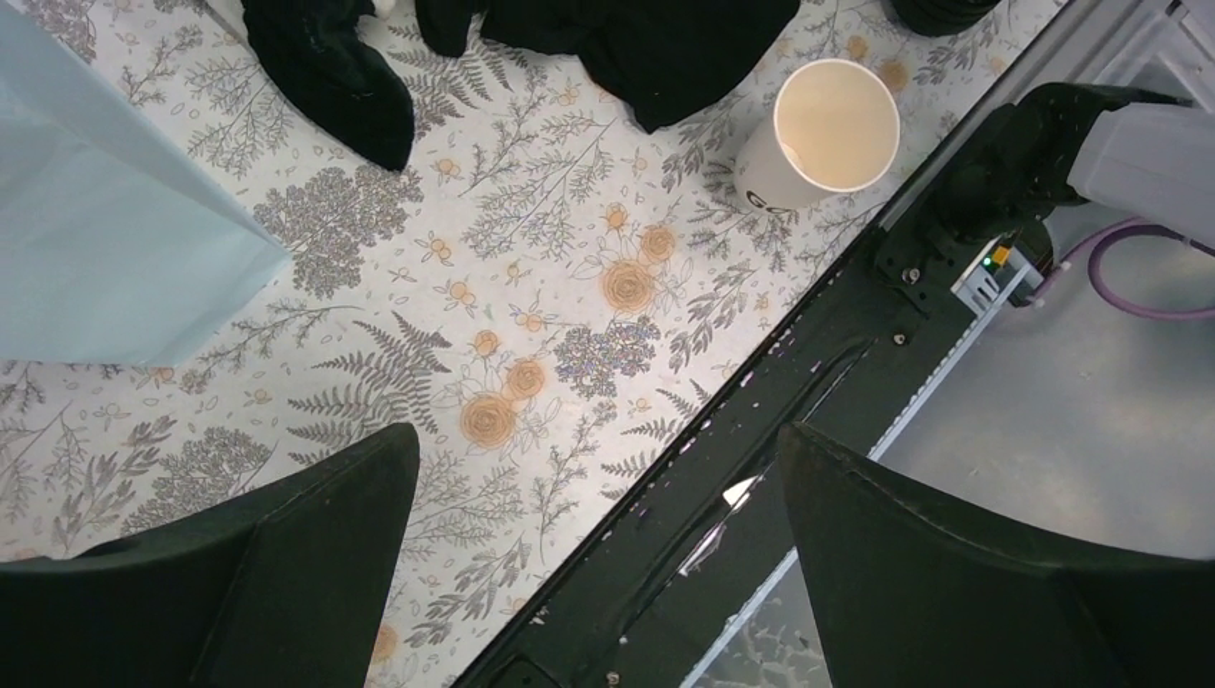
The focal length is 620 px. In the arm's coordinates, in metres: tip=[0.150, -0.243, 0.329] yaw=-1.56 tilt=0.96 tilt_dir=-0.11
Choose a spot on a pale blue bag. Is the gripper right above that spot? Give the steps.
Pale blue bag: pixel (136, 254)
Going straight down, the gripper lands at: (530, 407)
Error right in the picture ≈ -0.199 m
Error up in the picture ≈ 0.075 m
Picture right, in the arm's axes = (cos(yaw), sin(yaw)) = (cos(-1.56), sin(-1.56)) = (0.011, -1.000)
Picture up, in the arm's axes = (-sin(yaw), cos(yaw)) = (1.000, 0.011)
Move = error right * picture right + error up * picture up = -0.199 * (0.011, -1.000) + 0.075 * (1.000, 0.011) = (0.073, 0.200) m
New position = tip + move = (0.150, -0.243) + (0.073, 0.200) = (0.223, -0.043) m
Distance to move = sqrt(0.073^2 + 0.200^2) = 0.213 m
Lined up (within 0.02 m)? 0.213 >= 0.02, so no
